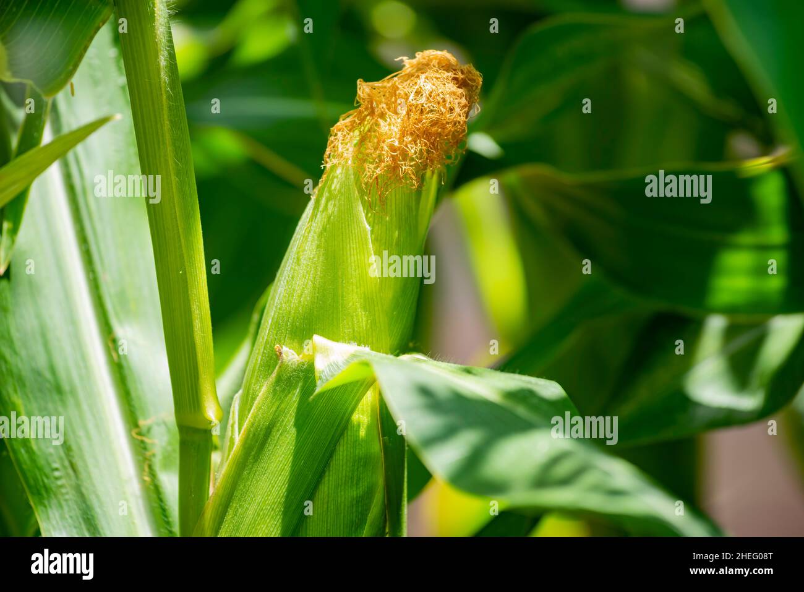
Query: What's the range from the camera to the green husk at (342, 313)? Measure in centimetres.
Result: 42.1
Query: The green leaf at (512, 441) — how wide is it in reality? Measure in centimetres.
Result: 4.5
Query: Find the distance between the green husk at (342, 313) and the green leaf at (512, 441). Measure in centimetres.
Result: 10.7
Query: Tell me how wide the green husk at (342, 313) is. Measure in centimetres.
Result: 6.2
